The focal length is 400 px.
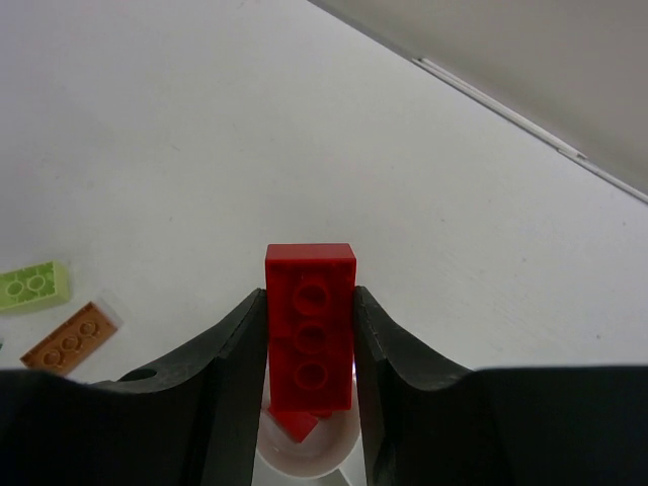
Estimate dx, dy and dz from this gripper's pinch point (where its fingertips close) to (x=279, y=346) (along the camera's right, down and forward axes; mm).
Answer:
(-12, 18, -1)

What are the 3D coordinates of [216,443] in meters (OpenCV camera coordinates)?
(-0.021, 0.038, 0.075)

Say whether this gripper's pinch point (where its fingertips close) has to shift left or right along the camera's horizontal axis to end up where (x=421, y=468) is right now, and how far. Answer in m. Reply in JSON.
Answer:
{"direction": "right", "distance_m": 0.019}

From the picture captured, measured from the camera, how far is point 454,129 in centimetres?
44.5

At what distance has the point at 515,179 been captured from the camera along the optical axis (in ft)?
1.39

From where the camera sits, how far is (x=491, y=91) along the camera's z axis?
0.48m

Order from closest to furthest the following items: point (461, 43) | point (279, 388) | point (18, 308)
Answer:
point (279, 388) < point (18, 308) < point (461, 43)

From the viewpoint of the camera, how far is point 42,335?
32.3cm

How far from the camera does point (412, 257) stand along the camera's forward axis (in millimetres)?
377

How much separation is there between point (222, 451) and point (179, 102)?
16.72 inches

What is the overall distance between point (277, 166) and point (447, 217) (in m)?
0.18

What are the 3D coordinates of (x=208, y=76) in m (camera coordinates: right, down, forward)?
(-0.133, -0.191, 0.449)

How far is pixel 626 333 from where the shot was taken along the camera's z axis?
1.186 ft

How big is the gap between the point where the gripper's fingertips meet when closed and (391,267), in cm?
23.1

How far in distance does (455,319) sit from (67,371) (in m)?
0.32

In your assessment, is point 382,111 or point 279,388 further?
point 382,111

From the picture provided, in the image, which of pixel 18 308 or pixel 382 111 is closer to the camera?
pixel 18 308

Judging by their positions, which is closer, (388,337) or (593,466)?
(593,466)

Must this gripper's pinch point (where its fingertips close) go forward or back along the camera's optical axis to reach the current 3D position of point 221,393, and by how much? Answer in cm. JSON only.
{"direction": "back", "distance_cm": 7.0}

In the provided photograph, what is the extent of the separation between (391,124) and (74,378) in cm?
38.3

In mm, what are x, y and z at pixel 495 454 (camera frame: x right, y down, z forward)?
(14, 18, 33)

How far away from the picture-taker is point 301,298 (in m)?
0.14

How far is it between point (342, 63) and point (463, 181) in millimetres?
202

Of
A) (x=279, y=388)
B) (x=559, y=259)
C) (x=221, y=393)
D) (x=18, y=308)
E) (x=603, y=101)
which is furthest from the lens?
(x=603, y=101)

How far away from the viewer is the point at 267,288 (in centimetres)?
14.3

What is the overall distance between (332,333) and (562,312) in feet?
1.01

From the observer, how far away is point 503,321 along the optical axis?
1.173ft
